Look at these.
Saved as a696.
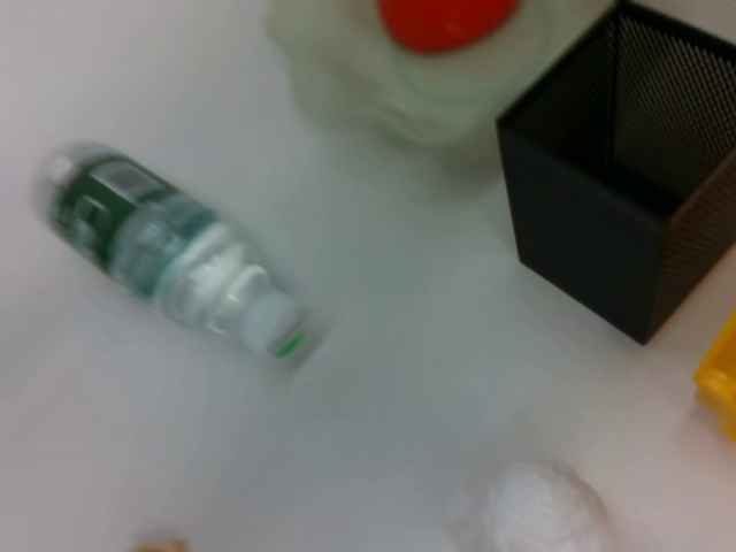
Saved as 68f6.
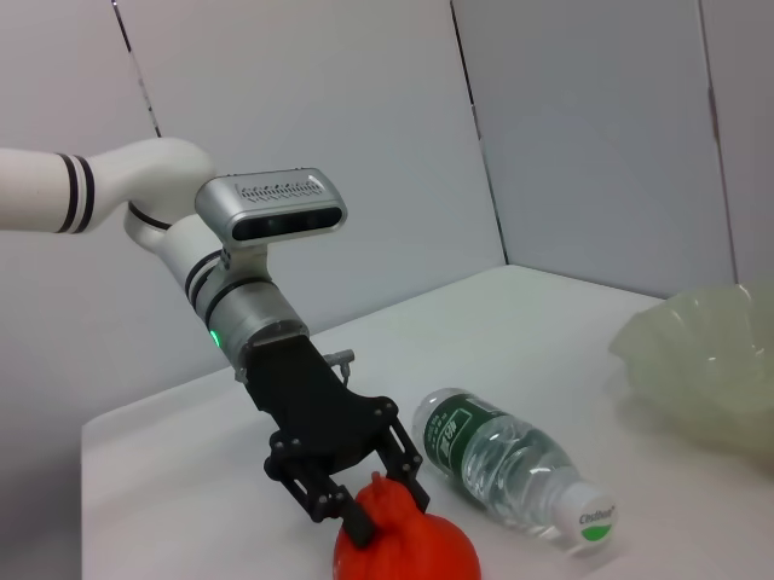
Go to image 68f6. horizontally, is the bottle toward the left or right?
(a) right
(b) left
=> (a)
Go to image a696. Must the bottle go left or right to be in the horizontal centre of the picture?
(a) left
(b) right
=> (b)
